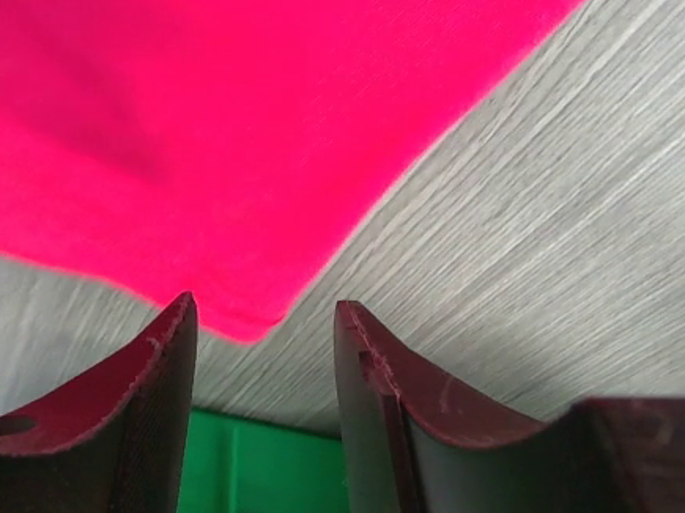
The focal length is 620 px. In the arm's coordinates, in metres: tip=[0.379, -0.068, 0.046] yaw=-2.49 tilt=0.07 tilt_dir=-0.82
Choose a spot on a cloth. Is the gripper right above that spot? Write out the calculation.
Cloth: pixel (147, 68)
Spot straight below the gripper: (271, 212)
Error right in the picture ≈ -0.026 m
Error up in the picture ≈ 0.046 m
Picture right, in the arm's axes = (cos(yaw), sin(yaw)) = (cos(-2.49), sin(-2.49)) = (-0.795, -0.606)
Picture up, in the arm's axes = (-sin(yaw), cos(yaw)) = (0.606, -0.795)
Move = error right · picture right + error up · picture up = -0.026 · (-0.795, -0.606) + 0.046 · (0.606, -0.795) = (0.049, -0.021) m
Target = tip + move = (0.379, -0.068) + (0.049, -0.021) = (0.428, -0.089) m
Distance to move = √(0.049² + (-0.021)²) = 0.053 m
Lined up (within 0.02 m)? 0.053 ≥ 0.02, so no
